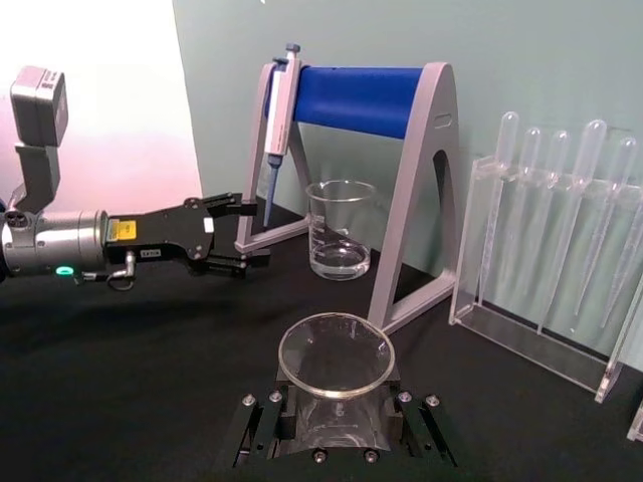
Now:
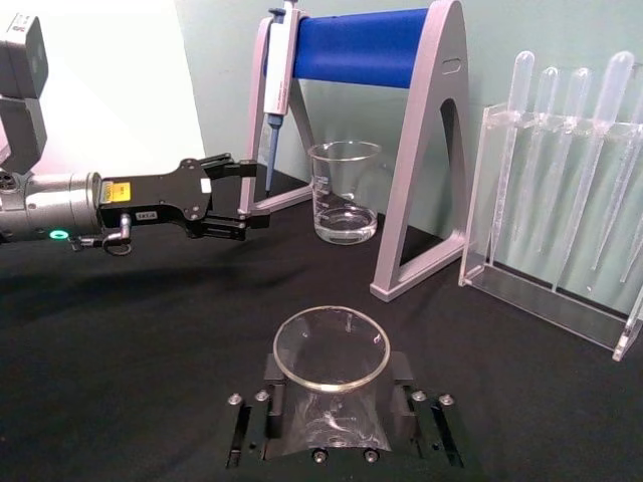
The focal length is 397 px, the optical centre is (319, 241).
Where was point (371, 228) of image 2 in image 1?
[364, 264]
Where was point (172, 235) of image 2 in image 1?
[170, 268]
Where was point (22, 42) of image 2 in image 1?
[50, 98]
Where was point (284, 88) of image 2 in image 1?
[285, 131]
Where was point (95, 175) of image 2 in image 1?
[103, 213]
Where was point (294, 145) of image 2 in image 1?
[292, 181]
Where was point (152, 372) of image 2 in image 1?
[150, 407]
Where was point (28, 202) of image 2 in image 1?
[38, 239]
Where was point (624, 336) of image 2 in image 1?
[605, 379]
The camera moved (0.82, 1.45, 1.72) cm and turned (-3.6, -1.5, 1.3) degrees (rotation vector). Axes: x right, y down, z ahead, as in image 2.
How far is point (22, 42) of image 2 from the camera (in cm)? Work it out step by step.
In image 1: (50, 98)
Lens distortion: small
Without the rotation = (50, 98) rotated by (3.6, 1.5, -1.3) degrees = (55, 78)
Disparity in y = 78 - 42 = 36 px
Pixels from centre = 78 - 241 = -163 px
Depth = (focal length * move down - pixels from centre * move ahead) / disparity = (397 * 1.45 - (-163) * 1.72) / 36 = (575.65 - (-280.36)) / 36 = 856.01 / 36 = 23.8 cm
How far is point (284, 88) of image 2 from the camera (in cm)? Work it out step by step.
In image 1: (285, 131)
Lens distortion: small
Without the rotation = (285, 131) rotated by (3.6, 1.5, -1.3) degrees = (292, 105)
Disparity in y = 105 - 88 = 17 px
Pixels from centre = 105 - 241 = -136 px
Depth = (focal length * move down - pixels from centre * move ahead) / disparity = (397 * 1.45 - (-136) * 1.72) / 17 = (575.65 - (-233.92)) / 17 = 809.57 / 17 = 47.6 cm
